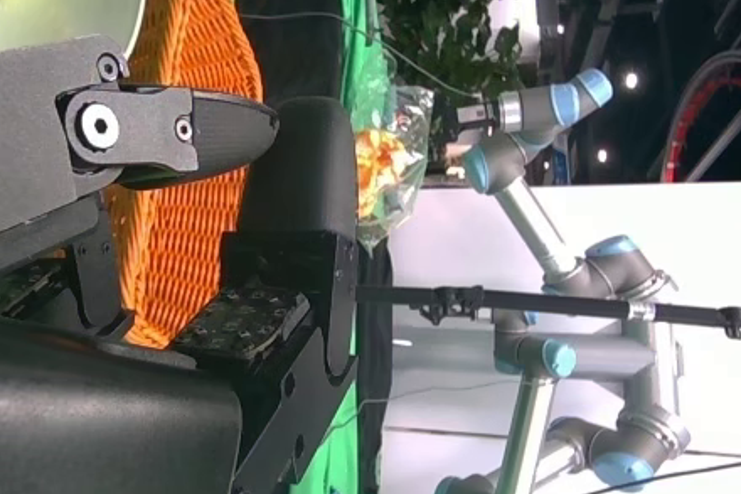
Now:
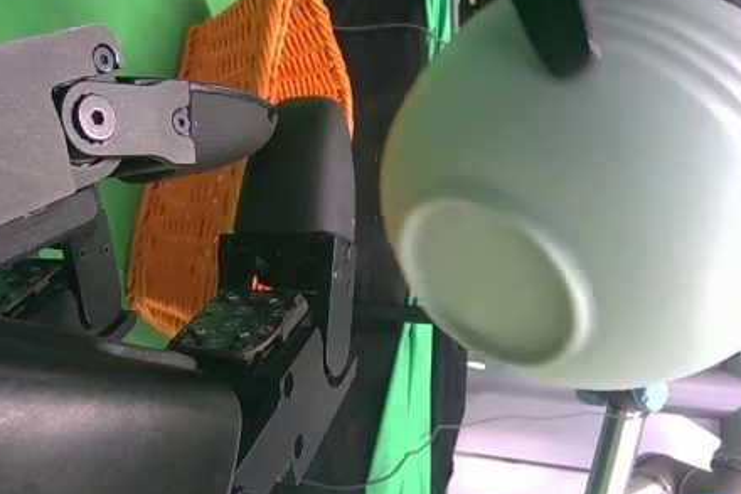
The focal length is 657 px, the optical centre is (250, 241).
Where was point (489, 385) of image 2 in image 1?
[413, 360]
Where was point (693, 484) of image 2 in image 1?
[601, 443]
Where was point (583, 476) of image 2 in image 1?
[501, 442]
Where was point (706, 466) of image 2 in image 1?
[612, 425]
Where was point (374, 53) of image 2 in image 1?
[292, 41]
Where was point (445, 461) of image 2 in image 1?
[372, 433]
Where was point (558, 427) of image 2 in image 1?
[480, 398]
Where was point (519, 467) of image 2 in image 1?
[446, 438]
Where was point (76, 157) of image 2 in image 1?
on the gripper
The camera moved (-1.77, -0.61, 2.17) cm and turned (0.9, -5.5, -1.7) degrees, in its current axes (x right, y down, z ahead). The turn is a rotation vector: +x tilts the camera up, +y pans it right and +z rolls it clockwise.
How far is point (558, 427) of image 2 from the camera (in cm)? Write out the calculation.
Same point in image 1: (480, 398)
Lens distortion: small
Corrected for the turn = (480, 398) rotated by (-0.9, 5.5, 1.7) degrees = (549, 423)
Parallax in x = 549 - 558 = -9 px, too small to triangulate
Depth ≈ 180.5 cm
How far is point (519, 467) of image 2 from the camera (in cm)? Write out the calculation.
Same point in image 1: (446, 438)
Lens distortion: small
Corrected for the turn = (446, 438) rotated by (-0.9, 5.5, 1.7) degrees = (512, 463)
Parallax in x = 512 - 519 = -7 px, too small to triangulate
Depth ≈ 182.7 cm
